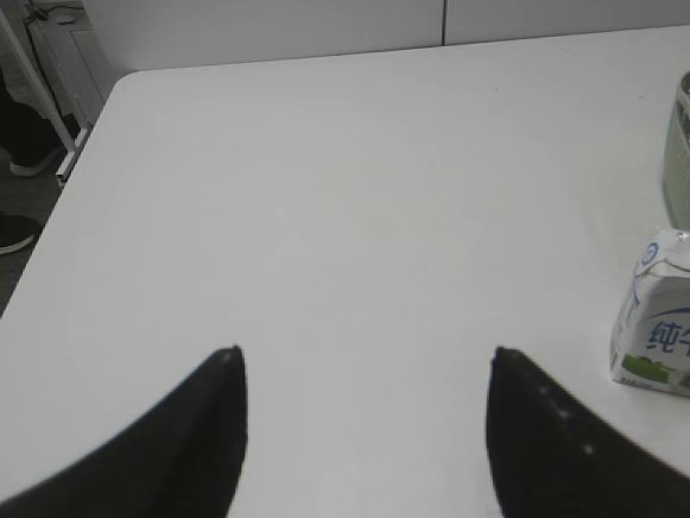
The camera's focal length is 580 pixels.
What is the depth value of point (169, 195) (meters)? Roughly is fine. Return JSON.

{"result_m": 0.53}

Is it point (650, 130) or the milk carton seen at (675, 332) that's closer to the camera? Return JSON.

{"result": "milk carton seen at (675, 332)"}

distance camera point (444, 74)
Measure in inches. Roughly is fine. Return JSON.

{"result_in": 25}

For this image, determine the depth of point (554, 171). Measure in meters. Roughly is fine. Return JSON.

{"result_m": 0.51}

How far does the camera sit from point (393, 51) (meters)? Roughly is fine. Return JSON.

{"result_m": 0.68}

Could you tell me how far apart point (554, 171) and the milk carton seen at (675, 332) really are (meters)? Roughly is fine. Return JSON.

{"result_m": 0.22}

